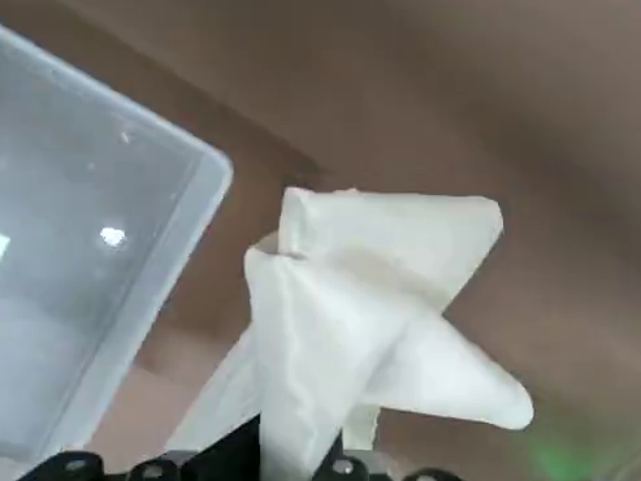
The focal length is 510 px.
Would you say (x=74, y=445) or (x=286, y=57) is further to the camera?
(x=286, y=57)

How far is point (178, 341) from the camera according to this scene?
42.8cm

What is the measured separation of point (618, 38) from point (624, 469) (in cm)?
51.4

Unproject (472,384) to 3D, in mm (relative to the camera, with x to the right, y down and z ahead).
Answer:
(46, 43, 149)

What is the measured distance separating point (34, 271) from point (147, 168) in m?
0.117

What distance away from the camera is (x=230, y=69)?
385 millimetres

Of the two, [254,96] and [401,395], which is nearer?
[401,395]

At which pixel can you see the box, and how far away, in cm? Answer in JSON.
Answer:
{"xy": [25, 272], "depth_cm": 38.2}

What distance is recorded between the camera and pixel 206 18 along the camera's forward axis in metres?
0.372

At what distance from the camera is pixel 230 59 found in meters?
0.383

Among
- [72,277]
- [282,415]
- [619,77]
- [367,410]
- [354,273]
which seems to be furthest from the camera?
[619,77]

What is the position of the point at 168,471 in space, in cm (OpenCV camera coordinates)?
(-3.1, 4.8, 10.2)

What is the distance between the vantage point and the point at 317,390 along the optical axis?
129mm

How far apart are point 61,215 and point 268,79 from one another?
0.612 ft

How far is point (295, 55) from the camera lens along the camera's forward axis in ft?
1.295

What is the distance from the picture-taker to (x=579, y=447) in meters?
0.588

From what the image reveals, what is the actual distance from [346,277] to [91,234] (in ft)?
1.000

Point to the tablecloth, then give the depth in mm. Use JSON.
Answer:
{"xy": [355, 316], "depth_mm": 144}

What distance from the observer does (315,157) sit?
0.418 metres
